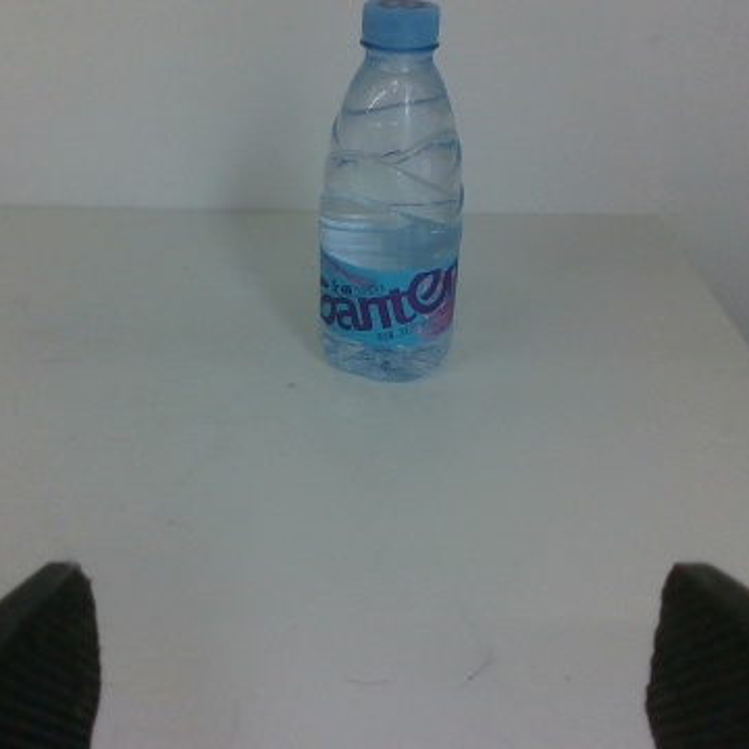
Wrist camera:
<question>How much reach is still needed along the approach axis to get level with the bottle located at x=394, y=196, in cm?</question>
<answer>About 30.9 centimetres.</answer>
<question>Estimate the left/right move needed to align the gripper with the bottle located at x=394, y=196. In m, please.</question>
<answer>0.019 metres to the right.</answer>
